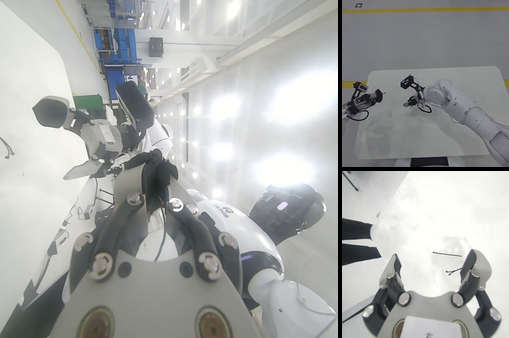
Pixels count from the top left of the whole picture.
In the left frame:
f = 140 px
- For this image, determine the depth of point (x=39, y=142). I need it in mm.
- approximately 356 mm
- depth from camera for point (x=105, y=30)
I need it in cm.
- approximately 443.4 cm
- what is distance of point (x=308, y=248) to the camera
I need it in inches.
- approximately 112.3 in
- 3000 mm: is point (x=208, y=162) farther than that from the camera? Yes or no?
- yes
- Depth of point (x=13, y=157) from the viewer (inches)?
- approximately 10.8 in
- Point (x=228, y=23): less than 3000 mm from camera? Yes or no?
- no
